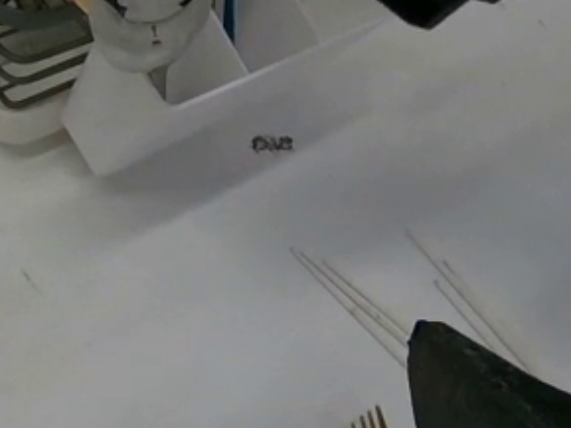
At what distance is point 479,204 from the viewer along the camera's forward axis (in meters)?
0.527

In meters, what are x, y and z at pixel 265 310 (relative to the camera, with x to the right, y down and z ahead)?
(-0.011, 0.054, 0.431)

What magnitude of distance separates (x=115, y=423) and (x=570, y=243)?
332 mm

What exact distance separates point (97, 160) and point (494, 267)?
26.6cm

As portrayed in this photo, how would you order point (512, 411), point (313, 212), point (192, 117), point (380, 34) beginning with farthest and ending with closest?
point (380, 34)
point (313, 212)
point (192, 117)
point (512, 411)

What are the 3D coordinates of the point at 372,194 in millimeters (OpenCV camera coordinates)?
(54, -12, 498)

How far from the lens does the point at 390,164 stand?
515 millimetres

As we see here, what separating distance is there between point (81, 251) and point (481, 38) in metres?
0.360

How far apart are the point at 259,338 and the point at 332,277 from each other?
0.063 meters

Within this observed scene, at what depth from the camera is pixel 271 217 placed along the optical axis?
46.2 cm

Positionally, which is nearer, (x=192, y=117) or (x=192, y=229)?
(x=192, y=117)

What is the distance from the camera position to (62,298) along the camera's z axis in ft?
1.282

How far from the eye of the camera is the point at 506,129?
1.872 feet

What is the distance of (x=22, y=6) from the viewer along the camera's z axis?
1.271ft

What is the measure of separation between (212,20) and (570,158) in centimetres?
34.1

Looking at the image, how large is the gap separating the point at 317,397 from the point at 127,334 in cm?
10.8

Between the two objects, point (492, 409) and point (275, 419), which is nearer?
point (492, 409)

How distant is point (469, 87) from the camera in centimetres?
57.7

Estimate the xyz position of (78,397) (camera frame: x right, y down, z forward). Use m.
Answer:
(-0.102, 0.090, 0.370)

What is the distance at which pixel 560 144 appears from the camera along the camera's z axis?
58.3cm

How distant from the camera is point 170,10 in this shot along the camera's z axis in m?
0.246

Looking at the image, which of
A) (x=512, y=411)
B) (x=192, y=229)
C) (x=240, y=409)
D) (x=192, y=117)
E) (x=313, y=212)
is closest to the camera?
(x=512, y=411)

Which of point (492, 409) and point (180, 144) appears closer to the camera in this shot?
point (492, 409)
